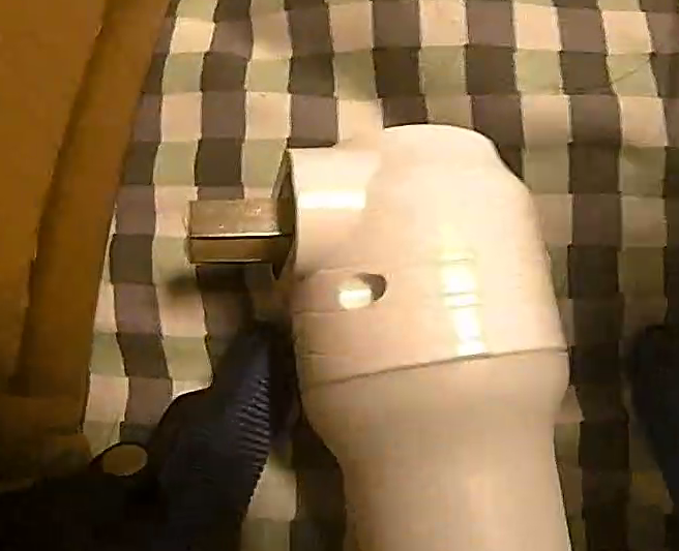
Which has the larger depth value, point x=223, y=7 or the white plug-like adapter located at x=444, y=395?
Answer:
The more distant is point x=223, y=7.
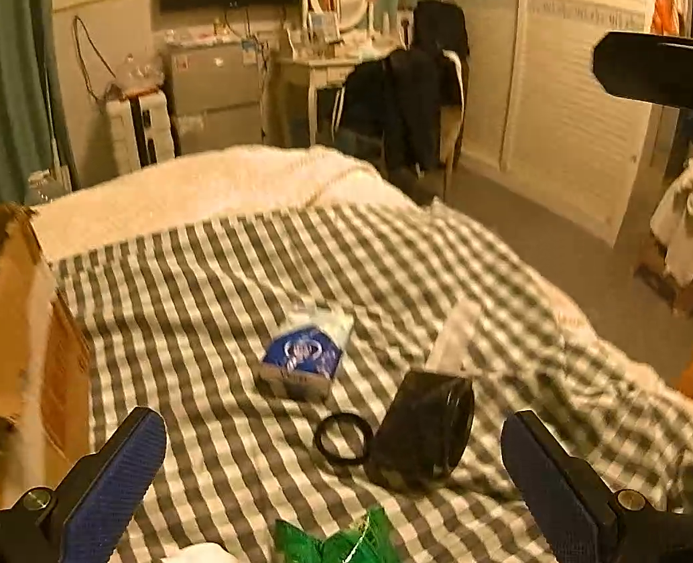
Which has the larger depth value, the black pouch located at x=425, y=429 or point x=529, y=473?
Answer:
The more distant is the black pouch located at x=425, y=429.
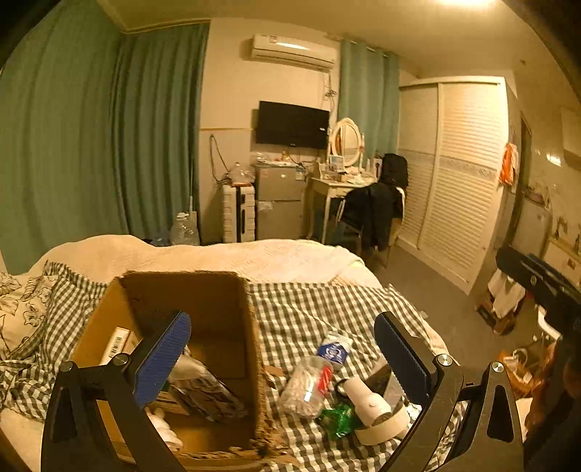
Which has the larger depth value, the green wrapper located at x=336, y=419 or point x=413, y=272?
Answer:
The more distant is point x=413, y=272.
